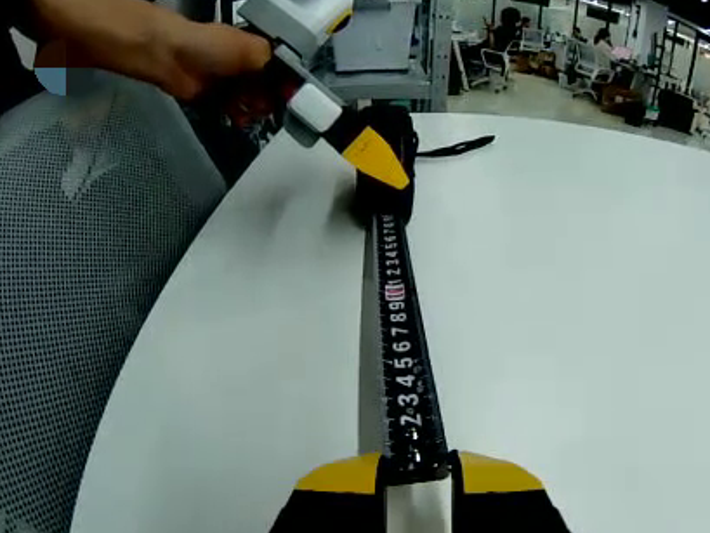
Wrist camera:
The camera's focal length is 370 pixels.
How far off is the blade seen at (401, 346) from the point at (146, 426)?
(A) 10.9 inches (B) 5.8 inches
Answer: (B) 5.8 inches
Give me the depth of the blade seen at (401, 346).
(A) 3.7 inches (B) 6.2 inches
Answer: (B) 6.2 inches
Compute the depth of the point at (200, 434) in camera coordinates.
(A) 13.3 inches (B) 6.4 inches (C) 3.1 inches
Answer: (B) 6.4 inches
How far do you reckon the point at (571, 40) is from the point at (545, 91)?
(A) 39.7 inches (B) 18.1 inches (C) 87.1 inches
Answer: (A) 39.7 inches
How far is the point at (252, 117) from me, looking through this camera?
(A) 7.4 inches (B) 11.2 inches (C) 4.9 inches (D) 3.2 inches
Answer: (B) 11.2 inches
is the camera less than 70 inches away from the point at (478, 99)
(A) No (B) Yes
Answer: (A) No
